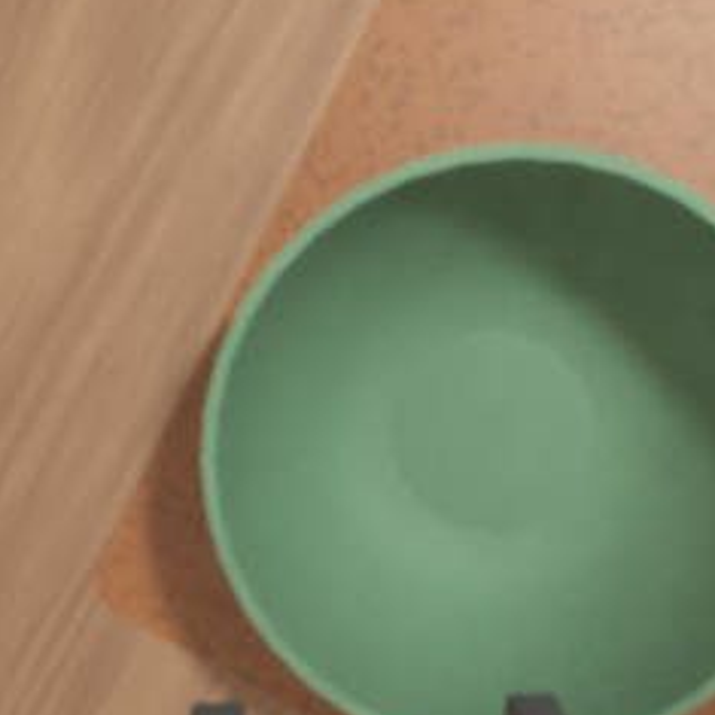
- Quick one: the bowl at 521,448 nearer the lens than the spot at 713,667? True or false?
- False.
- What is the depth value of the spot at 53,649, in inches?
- Approximately 10.3in.
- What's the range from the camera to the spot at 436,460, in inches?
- Approximately 9.8in.
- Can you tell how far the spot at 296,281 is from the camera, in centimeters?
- Approximately 21.3cm.
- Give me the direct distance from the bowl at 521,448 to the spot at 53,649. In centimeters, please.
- Approximately 14.1cm.
